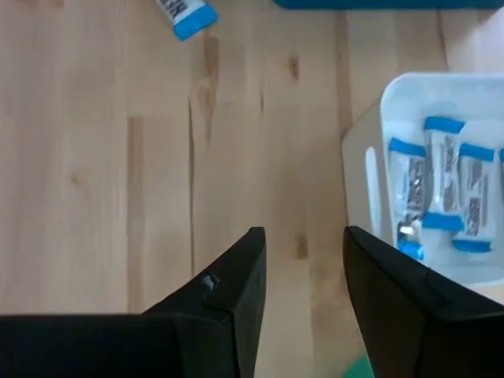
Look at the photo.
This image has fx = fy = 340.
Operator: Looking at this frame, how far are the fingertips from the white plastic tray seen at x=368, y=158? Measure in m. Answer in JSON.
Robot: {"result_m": 0.130}
